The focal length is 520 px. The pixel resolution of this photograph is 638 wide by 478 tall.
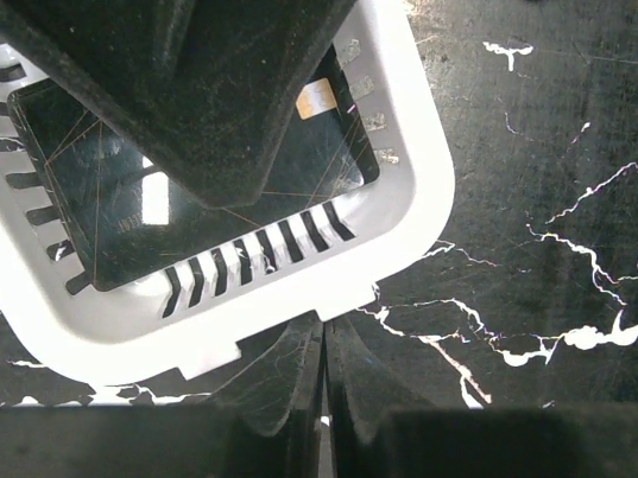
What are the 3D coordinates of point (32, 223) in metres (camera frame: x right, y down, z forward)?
(-0.069, -0.004, 0.124)

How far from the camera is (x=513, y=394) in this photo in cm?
17.7

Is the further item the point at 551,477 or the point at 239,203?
the point at 239,203

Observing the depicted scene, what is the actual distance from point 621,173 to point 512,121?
0.044 m

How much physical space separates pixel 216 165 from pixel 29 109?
77 millimetres

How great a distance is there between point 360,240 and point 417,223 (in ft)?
0.048

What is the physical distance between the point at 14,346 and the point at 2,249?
57mm

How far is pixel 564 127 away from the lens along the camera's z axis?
0.166m

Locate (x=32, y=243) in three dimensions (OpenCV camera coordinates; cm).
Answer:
(-6.7, 0.1, 12.0)

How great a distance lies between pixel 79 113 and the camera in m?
0.139

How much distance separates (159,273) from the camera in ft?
0.483

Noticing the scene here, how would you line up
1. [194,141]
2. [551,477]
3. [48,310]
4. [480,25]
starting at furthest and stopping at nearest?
1. [480,25]
2. [48,310]
3. [194,141]
4. [551,477]

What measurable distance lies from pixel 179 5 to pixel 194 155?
0.088 ft

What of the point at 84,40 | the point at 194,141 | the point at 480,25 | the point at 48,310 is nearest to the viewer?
the point at 84,40

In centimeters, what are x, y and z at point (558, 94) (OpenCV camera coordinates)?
(7.7, -4.7, 16.4)

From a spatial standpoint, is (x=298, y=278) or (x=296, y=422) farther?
(x=298, y=278)

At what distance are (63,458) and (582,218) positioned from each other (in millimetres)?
176

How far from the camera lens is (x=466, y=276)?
6.65 inches

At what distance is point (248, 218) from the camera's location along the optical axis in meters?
0.150

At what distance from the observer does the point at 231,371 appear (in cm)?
16.3

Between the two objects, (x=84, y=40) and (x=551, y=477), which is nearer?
(x=551, y=477)

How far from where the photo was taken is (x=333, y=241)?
0.444 feet

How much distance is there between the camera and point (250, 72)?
3.27 inches
